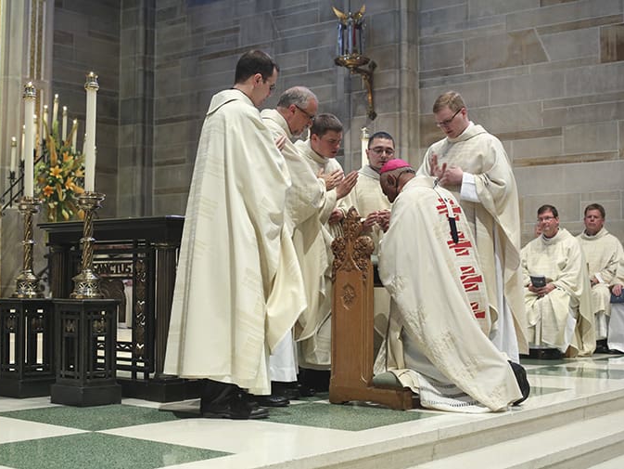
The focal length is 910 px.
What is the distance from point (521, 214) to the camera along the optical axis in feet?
33.9

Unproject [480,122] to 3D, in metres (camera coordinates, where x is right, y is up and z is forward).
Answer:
(1.97, 1.31, 10.65)

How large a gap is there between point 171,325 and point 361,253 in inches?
44.8

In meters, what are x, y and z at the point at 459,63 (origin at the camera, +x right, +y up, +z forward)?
(1.76, 2.04, 10.89)

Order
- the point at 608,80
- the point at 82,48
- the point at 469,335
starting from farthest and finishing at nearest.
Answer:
the point at 82,48 > the point at 608,80 > the point at 469,335

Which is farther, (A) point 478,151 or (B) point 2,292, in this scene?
(B) point 2,292

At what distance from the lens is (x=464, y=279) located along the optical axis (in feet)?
15.9

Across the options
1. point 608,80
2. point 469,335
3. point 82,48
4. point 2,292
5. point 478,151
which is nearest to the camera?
point 469,335

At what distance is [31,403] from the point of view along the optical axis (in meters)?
4.81

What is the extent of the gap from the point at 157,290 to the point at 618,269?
5.67 metres

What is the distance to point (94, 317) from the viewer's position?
4.69 m

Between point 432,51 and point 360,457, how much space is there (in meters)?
8.30

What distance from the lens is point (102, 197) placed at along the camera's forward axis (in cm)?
479

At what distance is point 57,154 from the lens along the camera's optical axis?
8.78 m

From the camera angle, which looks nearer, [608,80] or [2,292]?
[2,292]

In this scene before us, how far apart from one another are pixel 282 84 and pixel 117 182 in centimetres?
311

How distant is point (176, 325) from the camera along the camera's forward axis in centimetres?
428

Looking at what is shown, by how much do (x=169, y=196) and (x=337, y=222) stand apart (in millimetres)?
8226

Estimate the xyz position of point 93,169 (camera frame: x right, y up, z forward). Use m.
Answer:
(-1.13, 0.34, 4.71)

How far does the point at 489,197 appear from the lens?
5.58 m

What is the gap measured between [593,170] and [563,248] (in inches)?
55.9

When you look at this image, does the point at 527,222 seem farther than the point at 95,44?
No

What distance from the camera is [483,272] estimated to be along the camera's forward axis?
5.66 meters
